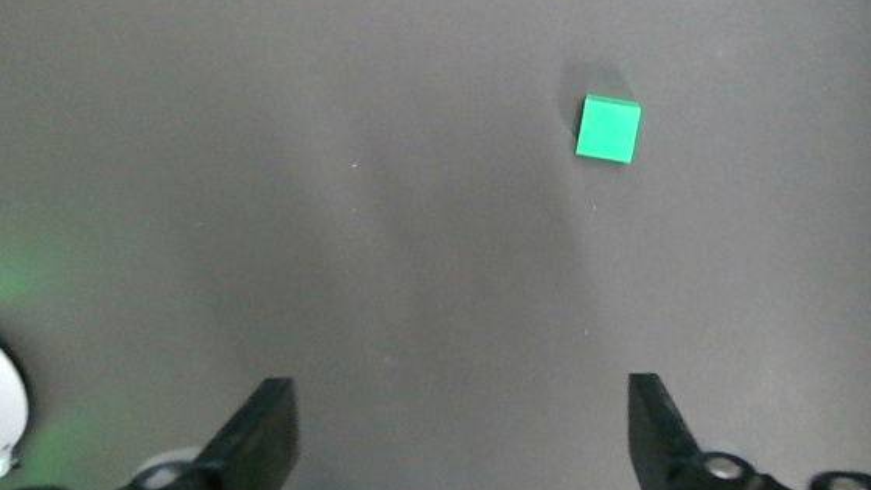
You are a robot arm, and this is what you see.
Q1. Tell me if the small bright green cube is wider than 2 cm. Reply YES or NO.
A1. YES

